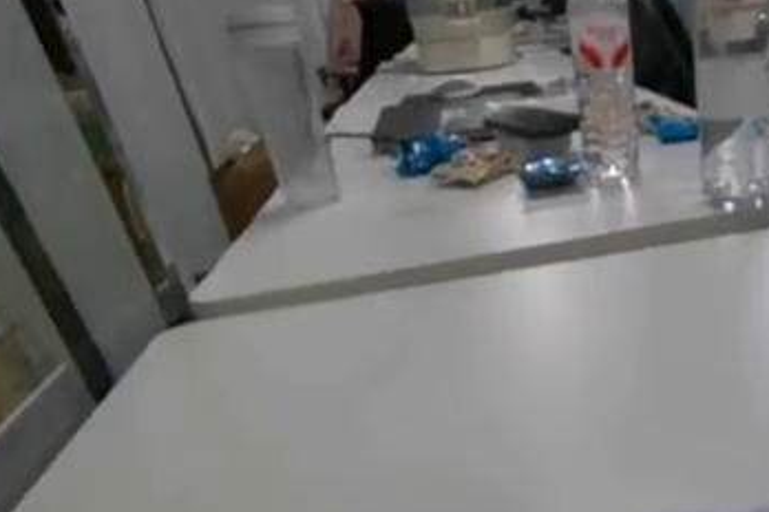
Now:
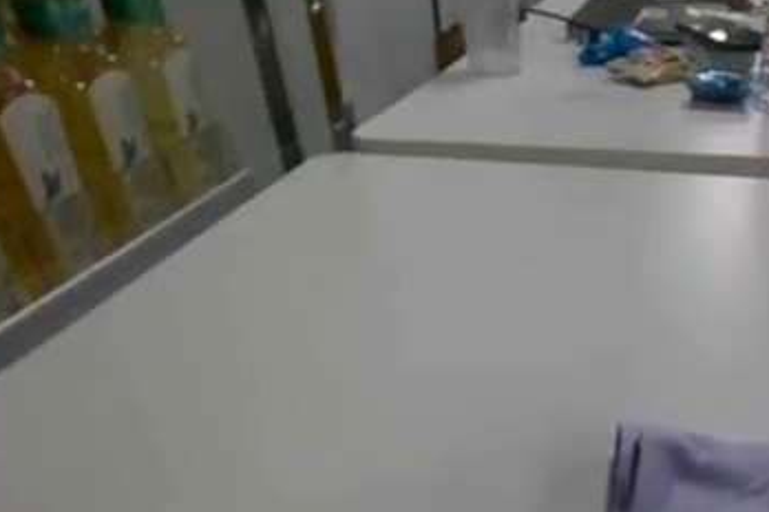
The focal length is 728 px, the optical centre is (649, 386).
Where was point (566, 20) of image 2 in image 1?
[370, 137]
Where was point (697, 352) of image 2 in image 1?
[650, 434]
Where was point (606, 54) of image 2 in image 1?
[425, 162]
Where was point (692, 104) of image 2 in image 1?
[529, 195]
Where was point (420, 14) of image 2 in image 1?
[189, 153]
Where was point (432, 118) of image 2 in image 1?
[269, 264]
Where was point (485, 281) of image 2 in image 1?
[407, 421]
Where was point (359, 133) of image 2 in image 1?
[195, 297]
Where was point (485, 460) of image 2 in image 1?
out of view
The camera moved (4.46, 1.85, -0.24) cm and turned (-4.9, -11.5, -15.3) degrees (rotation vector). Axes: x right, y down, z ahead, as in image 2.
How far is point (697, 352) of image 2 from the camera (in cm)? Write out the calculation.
Same point in image 1: (650, 434)
Lens distortion: small
Without the rotation = (650, 434) rotated by (4.9, 11.5, 15.3) degrees = (792, 391)
Shift in x = 792 - 697 = 95 px
Pixels from centre = 792 - 649 = 143 px
Depth = (focal length * move right - pixels from centre * move ahead) / shift = (728 * 4.46 - 143 * (-0.24)) / 95 = (3246.88 - (-34.32)) / 95 = 3281.2 / 95 = 34.5 cm
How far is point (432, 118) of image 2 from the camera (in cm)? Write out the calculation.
Same point in image 1: (269, 264)
Lens distortion: small
Without the rotation = (269, 264) rotated by (4.9, 11.5, 15.3) degrees = (482, 138)
Shift in x = 482 - 432 = 50 px
Pixels from centre = 482 - 649 = -167 px
Depth = (focal length * move right - pixels from centre * move ahead) / shift = (728 * 4.46 - (-167) * (-0.24)) / 50 = (3246.88 - 40.08) / 50 = 3206.8 / 50 = 64.1 cm
